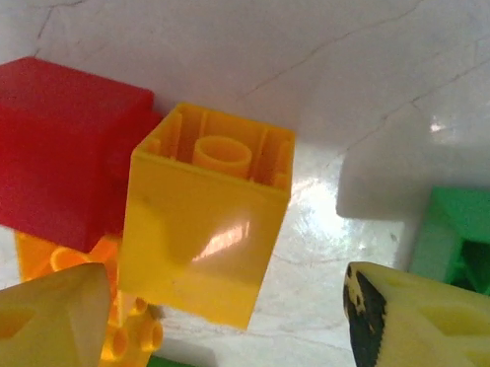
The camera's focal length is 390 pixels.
1. How does the arm need to move the fingertips, in the gripper frame, to reach the red brick at pixel <35, 144>? In cm, please. A rough figure will do.
4 centimeters to the left / 4 centimeters up / 0 centimeters forward.
2. how far up or down should you move the gripper, in its own frame, to line up on the tipped yellow lego at pixel <204, 225>? In cm, please. A rough figure will do.
2 centimeters up.
